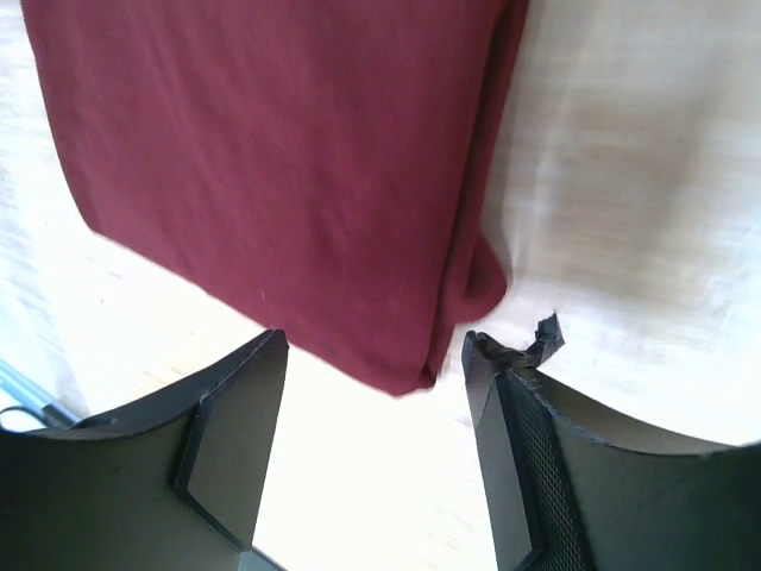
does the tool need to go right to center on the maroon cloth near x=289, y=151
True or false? false
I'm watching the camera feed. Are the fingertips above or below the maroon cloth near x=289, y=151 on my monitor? below
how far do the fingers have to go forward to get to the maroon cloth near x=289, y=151 0.063 m
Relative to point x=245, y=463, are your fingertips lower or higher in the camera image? higher
